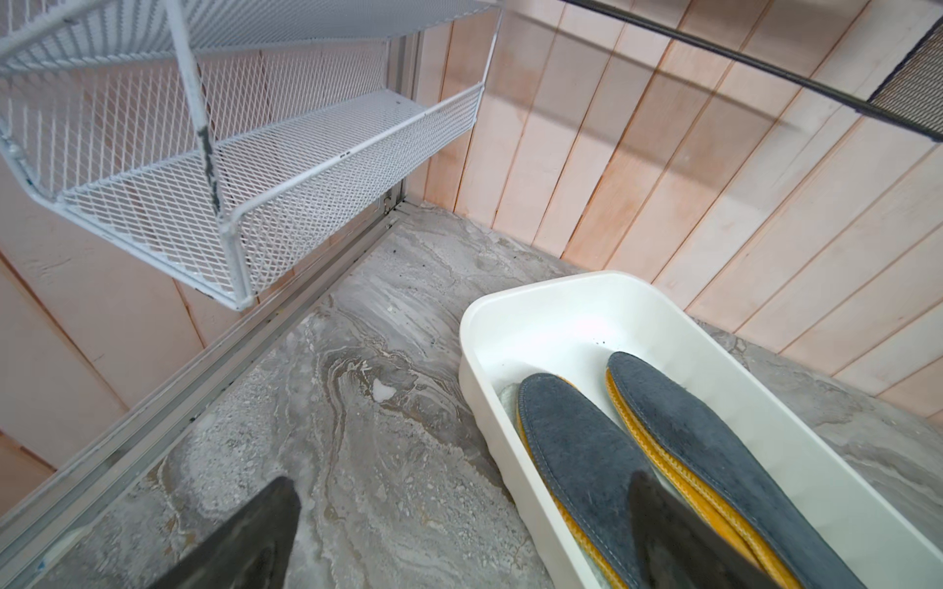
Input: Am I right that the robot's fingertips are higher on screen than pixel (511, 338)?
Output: No.
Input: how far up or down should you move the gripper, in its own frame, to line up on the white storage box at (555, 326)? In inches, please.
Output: Down 3.4 inches.
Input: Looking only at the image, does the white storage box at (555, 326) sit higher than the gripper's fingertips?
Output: Yes.
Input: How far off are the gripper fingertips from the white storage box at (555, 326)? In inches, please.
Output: 10.3 inches.
